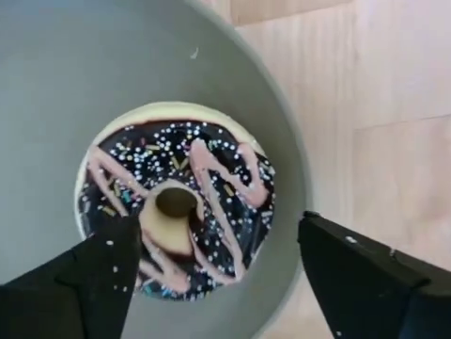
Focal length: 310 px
Compared with the fingertips, the chocolate donut at pixel (177, 169) sits off to the side by 1.5 cm left.
Compared with the fingertips, the grey plate at pixel (16, 72) sits off to the side by 8.3 cm left.
The grey plate at pixel (16, 72) lies ahead of the gripper tips, along the gripper axis, by 3.6 cm.
The z-distance from the camera to the chocolate donut at pixel (177, 169) is 10.5 cm.
